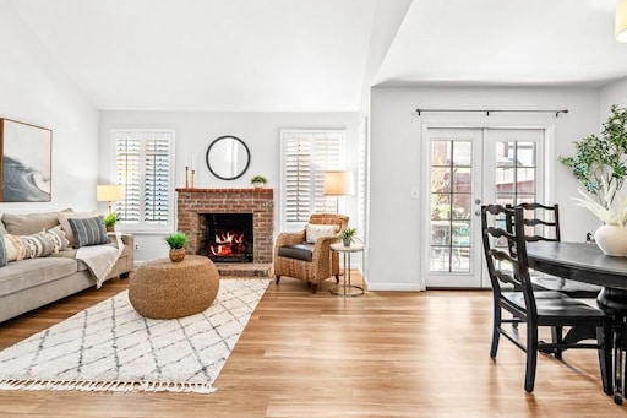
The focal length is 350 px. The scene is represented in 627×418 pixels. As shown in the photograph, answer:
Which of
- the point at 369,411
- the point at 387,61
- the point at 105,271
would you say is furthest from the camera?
the point at 105,271

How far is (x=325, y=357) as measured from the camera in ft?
8.19

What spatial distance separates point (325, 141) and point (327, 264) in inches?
82.9

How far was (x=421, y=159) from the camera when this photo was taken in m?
4.14

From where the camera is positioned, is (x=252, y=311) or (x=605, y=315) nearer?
(x=605, y=315)

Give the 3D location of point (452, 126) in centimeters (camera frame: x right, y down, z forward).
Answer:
(164, -97, 414)

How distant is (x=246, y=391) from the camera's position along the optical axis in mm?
2063

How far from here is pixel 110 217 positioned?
193 inches

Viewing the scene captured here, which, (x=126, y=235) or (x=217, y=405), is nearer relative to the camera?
(x=217, y=405)

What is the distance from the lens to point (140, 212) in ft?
17.8

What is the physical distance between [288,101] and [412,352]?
12.6 feet

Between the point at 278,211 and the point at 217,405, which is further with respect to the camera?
the point at 278,211

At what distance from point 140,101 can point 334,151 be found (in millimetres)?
3023

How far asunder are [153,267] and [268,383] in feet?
5.07

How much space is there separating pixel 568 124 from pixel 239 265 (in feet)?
14.8

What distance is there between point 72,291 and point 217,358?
2193mm

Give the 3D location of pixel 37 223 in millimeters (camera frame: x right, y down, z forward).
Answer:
(-3111, 162, 3986)

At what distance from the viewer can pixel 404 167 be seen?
13.6 ft

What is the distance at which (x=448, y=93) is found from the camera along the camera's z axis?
13.4 ft

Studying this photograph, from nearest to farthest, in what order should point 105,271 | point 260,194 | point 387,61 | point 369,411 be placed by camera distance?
1. point 369,411
2. point 387,61
3. point 105,271
4. point 260,194

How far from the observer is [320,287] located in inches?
169

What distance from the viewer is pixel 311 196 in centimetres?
542

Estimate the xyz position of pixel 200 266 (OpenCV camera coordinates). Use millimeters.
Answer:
(-1029, 520, 3233)
